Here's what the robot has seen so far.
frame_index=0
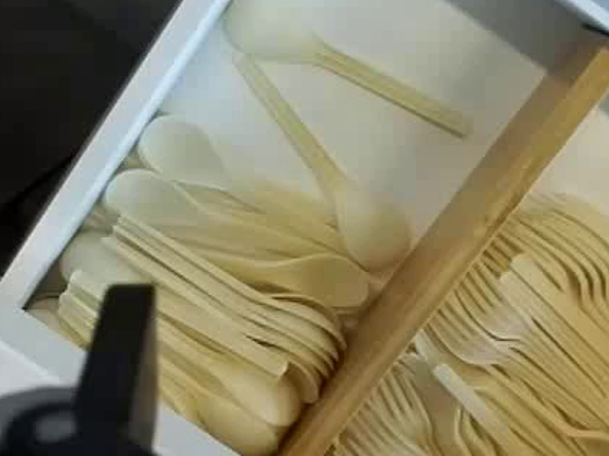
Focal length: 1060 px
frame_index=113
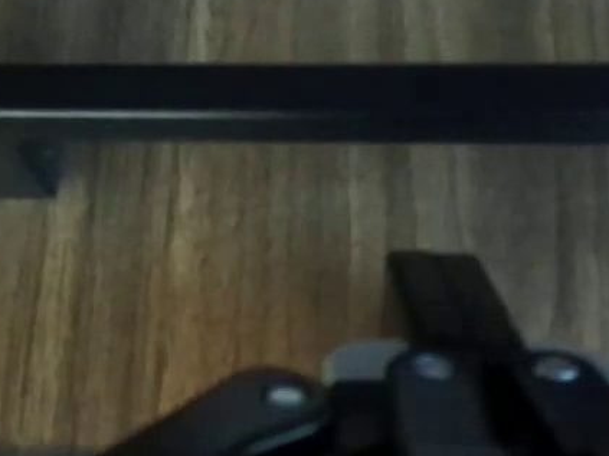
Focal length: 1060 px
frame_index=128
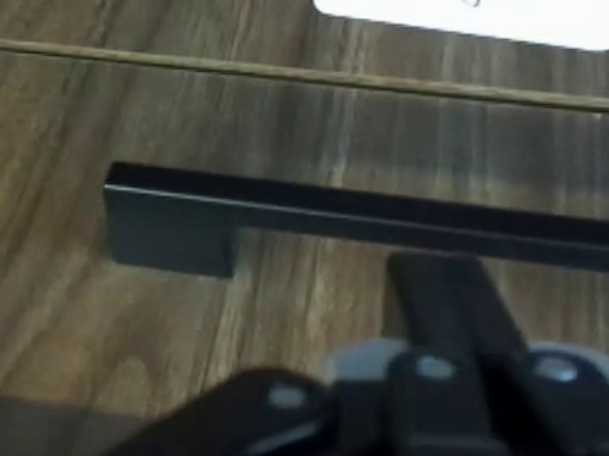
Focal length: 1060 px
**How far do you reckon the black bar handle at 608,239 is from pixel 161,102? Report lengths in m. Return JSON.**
{"estimate_m": 0.147}

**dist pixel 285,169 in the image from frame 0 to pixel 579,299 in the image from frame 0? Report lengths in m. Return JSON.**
{"estimate_m": 0.180}

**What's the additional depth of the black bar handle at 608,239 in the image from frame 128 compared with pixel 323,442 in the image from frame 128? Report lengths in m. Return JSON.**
{"estimate_m": 0.144}

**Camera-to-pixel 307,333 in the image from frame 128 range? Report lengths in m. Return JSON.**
{"estimate_m": 0.282}

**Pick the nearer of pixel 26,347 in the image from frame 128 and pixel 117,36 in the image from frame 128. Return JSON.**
{"estimate": "pixel 26,347 in the image from frame 128"}

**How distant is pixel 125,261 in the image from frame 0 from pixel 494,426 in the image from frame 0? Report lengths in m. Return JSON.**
{"estimate_m": 0.230}

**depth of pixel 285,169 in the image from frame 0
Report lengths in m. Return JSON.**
{"estimate_m": 0.607}

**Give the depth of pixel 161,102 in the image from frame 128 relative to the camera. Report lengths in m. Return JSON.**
{"estimate_m": 0.336}

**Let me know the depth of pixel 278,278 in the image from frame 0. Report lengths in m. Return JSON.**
{"estimate_m": 0.601}

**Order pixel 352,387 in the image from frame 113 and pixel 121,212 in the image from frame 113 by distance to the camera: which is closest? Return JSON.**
{"estimate": "pixel 352,387 in the image from frame 113"}

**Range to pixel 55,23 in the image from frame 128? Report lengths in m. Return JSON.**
{"estimate_m": 0.360}

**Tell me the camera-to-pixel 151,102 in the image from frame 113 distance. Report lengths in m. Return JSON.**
{"estimate_m": 0.162}

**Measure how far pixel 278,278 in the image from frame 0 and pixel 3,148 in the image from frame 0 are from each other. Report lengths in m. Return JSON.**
{"estimate_m": 0.243}

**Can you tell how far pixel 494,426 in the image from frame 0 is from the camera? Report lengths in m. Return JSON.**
{"estimate_m": 0.611}

